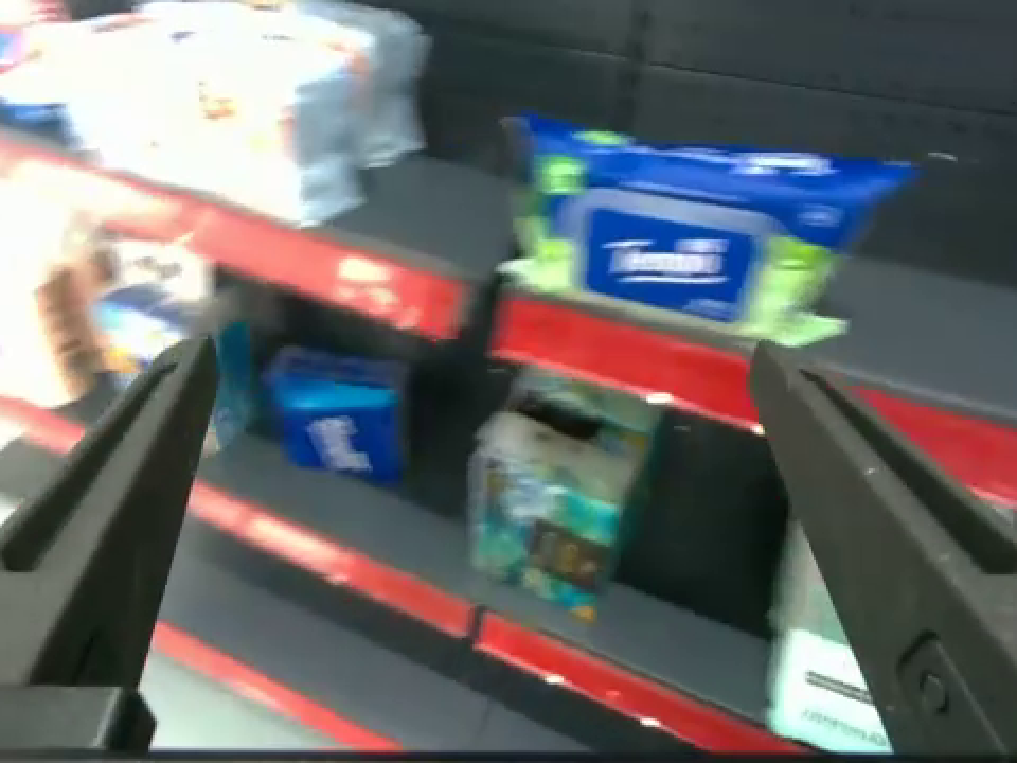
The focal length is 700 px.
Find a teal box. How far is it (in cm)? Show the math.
Location: (556, 469)
Edge pixels: (470, 480), (624, 528)
Span in the image = sqrt((624 - 470)^2 + (528 - 480)^2) = 161 px
True span ≈ 14.9 cm
Depth = focal length * true span / span in the image = 700 * 14.9 / 161 = 64.8 cm
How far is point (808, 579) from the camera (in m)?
0.66
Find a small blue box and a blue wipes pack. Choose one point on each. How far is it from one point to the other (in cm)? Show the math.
Small blue box: at (335, 393), depth ≈ 80.8 cm
Blue wipes pack: at (702, 232), depth ≈ 37.9 cm
Difference in the image plane ≈ 27.4 cm
Depth difference = 80.8 - 37.9 = 42.9 cm
Total distance = sqrt(difference in the image plane^2 + depth difference^2) = sqrt(27.4^2 + 42.9^2) = 50.9 cm
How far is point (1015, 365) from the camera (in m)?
0.39
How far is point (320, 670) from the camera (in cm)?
114.0
